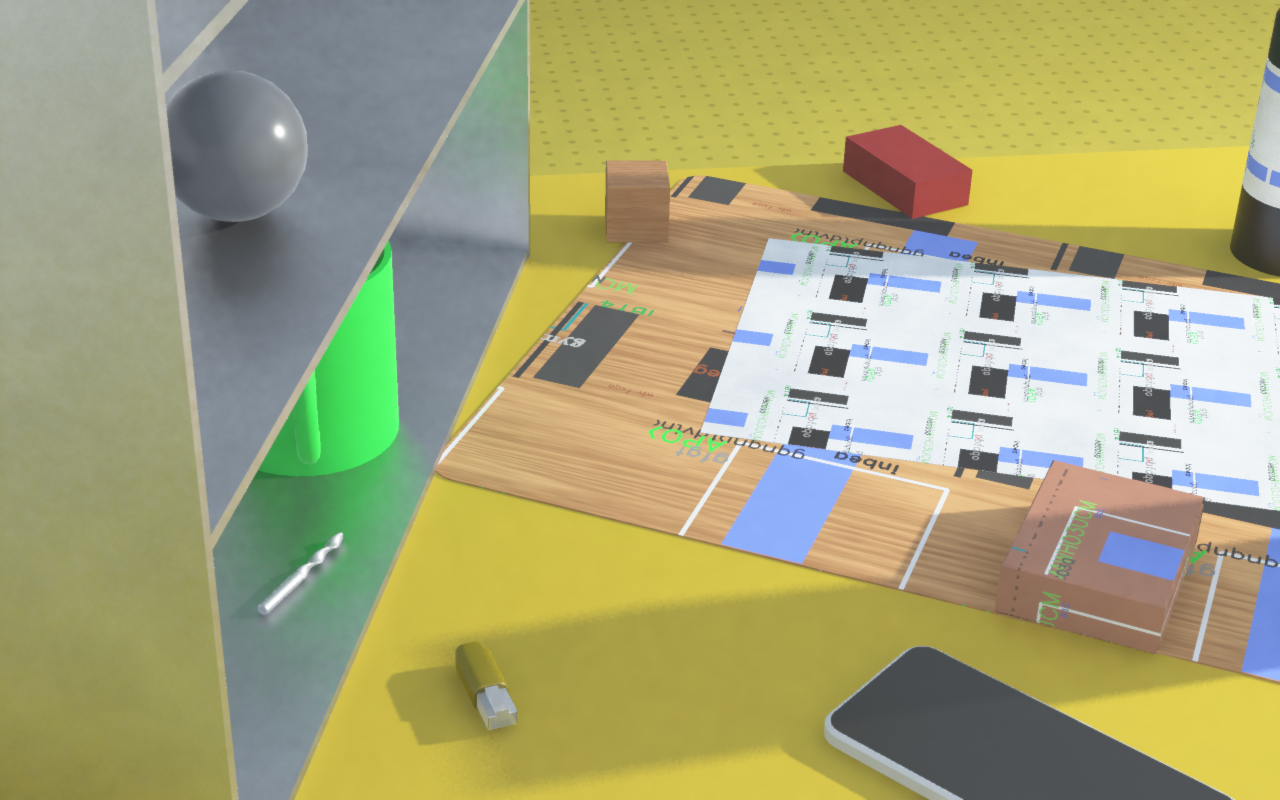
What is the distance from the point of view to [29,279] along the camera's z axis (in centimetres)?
57.2

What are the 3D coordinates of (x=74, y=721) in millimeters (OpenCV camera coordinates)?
(-184, 105, 658)

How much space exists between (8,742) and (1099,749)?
15.58 inches

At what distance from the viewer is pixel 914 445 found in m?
0.959

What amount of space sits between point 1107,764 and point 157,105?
0.434 meters

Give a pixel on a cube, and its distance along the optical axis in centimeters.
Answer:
[637,201], 111.8 centimeters

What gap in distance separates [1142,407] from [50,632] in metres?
0.564

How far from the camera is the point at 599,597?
2.802 ft

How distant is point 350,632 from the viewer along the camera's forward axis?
821mm

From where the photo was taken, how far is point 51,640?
64.2 centimetres

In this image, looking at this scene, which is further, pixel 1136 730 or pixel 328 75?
pixel 328 75

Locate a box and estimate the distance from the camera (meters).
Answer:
(1101, 556), 0.844 meters

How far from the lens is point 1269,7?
143.64 inches

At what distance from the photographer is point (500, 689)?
0.787 m

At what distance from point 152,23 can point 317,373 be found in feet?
1.223

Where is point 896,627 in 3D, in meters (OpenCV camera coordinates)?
(0.107, 0.095, 0.842)

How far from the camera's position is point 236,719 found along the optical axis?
0.774 metres

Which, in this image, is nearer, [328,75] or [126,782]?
[126,782]

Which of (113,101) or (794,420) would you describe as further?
(794,420)
